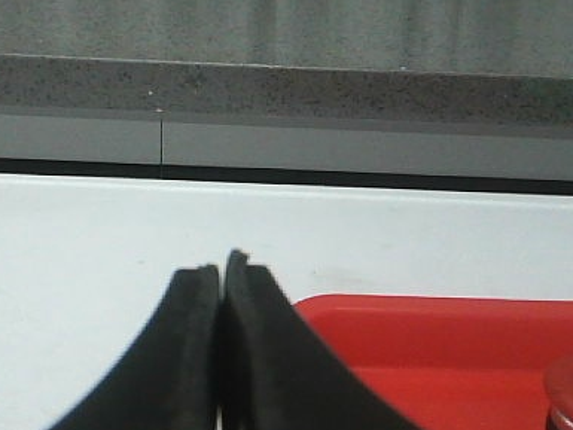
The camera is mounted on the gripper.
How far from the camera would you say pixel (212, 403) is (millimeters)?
Around 93 millimeters
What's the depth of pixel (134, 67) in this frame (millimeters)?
Around 517 millimeters
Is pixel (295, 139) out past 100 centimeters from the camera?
No
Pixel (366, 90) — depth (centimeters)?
Around 53.7 centimeters
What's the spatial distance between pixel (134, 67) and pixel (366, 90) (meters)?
Around 0.171 meters
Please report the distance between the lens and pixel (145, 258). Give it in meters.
Around 0.471 meters
